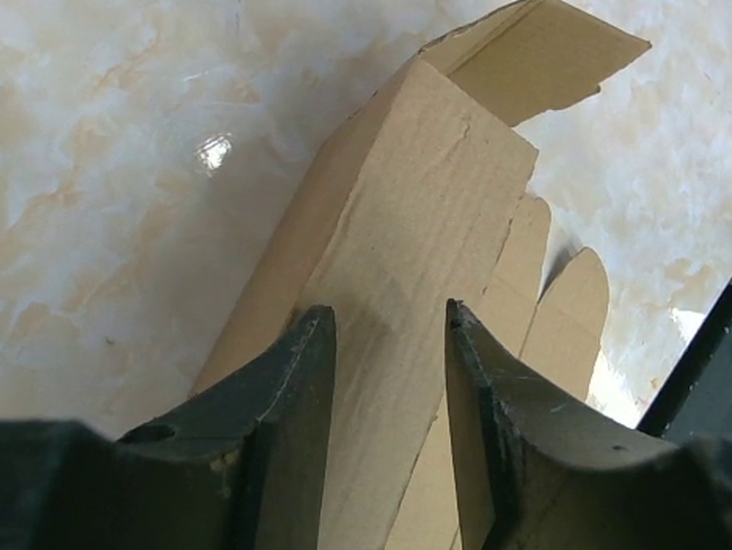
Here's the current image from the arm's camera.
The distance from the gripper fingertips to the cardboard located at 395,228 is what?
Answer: 27mm
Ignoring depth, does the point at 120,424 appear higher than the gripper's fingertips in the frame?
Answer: no
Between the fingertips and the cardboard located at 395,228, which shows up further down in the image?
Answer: the fingertips
